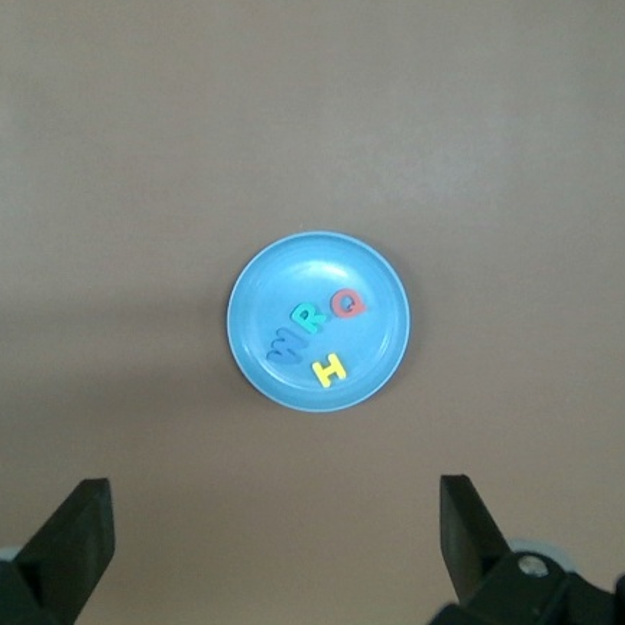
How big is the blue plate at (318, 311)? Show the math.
Real span ~ 19.8 cm
Edges: (228, 321), (409, 321)
Apparent span = 409 - 228 = 181 px
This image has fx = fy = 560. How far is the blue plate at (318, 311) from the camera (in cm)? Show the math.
Distance = focal length * real span / apparent span = 560 * 19.8 / 181 = 61.3 cm
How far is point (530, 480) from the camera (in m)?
0.642
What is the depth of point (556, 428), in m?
0.636
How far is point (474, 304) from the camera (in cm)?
62.3
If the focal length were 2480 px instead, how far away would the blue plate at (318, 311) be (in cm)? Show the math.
Distance = focal length * real span / apparent span = 2480 * 19.8 / 181 = 271.3 cm
